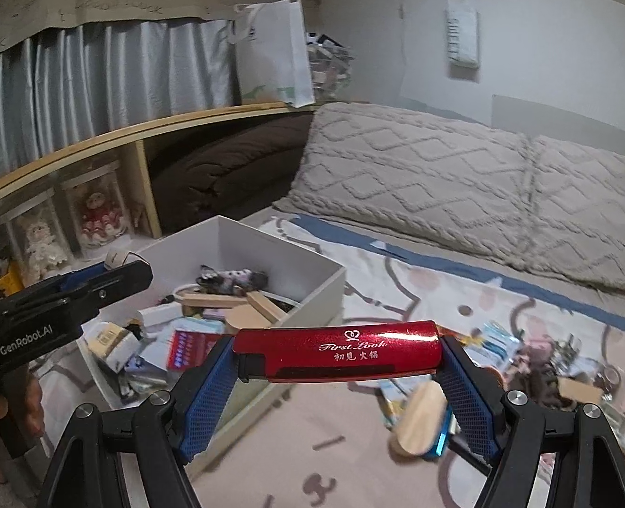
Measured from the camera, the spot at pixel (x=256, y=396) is 27.2 centimeters away.
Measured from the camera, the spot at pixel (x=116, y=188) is 58.7 centimeters away.
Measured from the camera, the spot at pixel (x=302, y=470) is 22.8 centimeters away.
